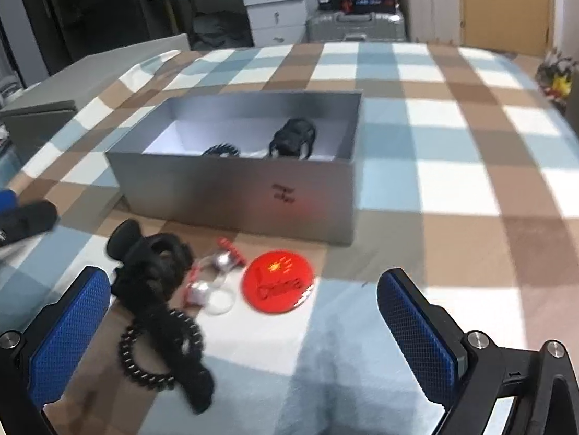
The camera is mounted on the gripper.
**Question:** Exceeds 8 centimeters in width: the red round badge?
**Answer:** no

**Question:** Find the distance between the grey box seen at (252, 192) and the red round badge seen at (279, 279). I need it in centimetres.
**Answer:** 5 centimeters

